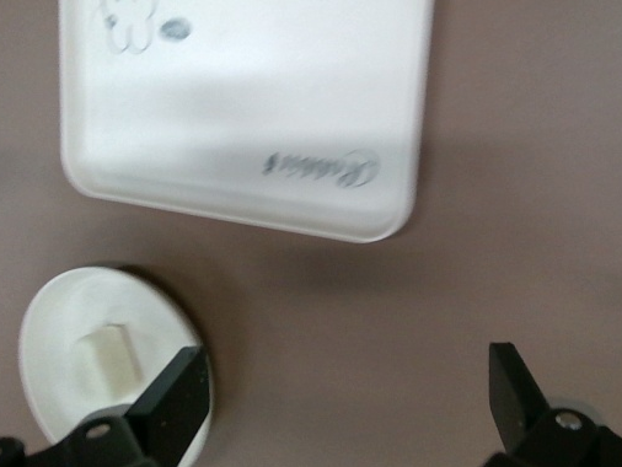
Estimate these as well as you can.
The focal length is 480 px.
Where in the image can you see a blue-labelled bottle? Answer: Not visible.
